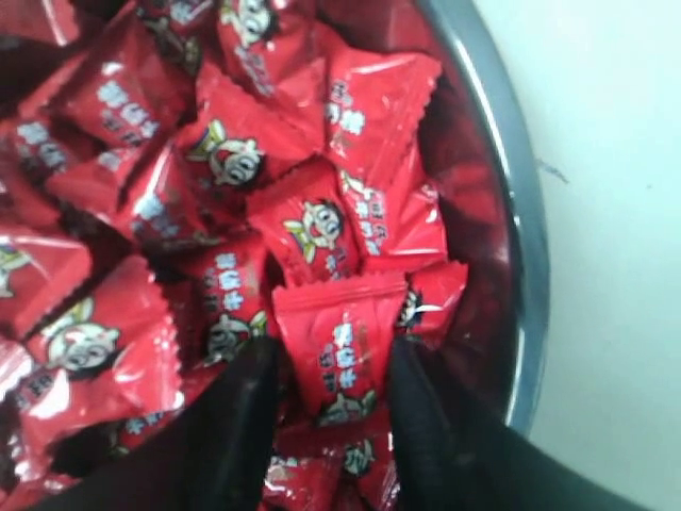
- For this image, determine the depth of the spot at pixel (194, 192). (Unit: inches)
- 4.1 in.
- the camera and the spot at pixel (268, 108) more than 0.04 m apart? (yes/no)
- Yes.
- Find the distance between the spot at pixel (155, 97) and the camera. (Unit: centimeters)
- 10.5 cm.
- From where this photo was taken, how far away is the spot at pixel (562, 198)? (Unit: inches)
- 6.0 in.
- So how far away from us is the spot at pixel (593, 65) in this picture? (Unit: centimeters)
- 14.4 cm.
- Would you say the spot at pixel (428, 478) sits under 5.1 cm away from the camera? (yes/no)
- No.
